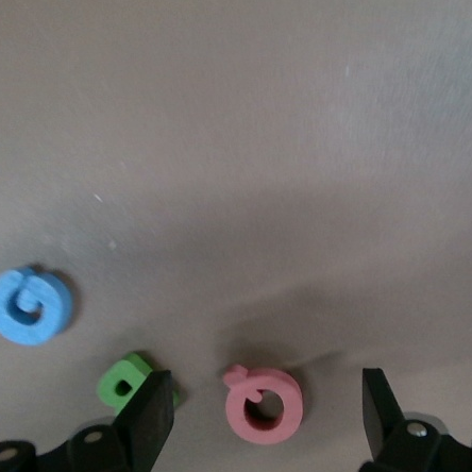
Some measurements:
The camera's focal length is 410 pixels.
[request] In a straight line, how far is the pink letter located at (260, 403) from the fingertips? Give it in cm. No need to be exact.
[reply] 2
